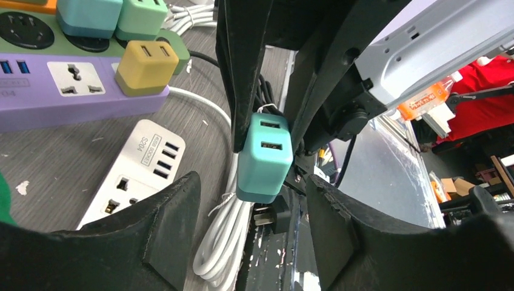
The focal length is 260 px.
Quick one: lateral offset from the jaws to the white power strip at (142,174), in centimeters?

left by 9.0 cm

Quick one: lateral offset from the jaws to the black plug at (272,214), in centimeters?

right by 2.0 cm

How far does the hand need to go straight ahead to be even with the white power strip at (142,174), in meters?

0.037 m

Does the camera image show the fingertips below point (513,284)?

no

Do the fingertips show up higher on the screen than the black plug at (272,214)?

yes

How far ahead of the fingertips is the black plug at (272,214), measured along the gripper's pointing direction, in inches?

1.9 in

